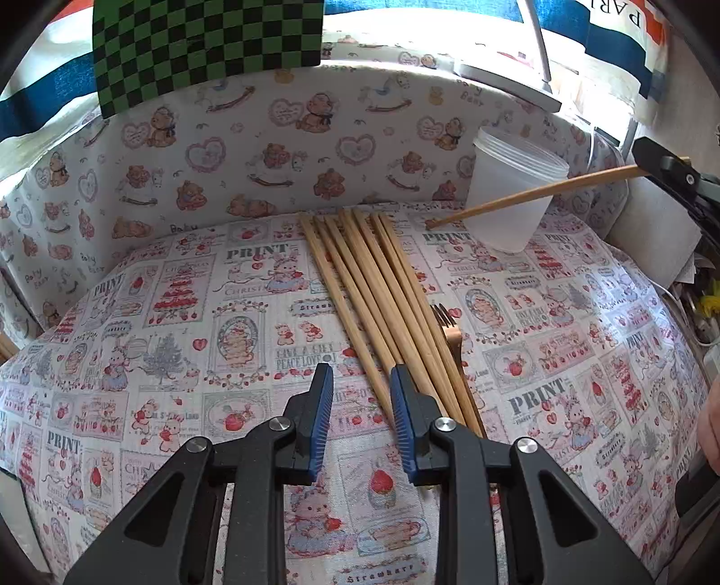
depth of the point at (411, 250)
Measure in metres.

Roughly 0.233 metres.

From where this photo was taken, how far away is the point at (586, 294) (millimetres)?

Somewhere near 215 millimetres.

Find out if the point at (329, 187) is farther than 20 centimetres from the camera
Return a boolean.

True

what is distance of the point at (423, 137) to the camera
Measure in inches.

Depth: 8.9 inches.

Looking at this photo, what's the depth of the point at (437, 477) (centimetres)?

Estimated at 6.5 centimetres.

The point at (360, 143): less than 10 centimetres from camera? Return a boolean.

False

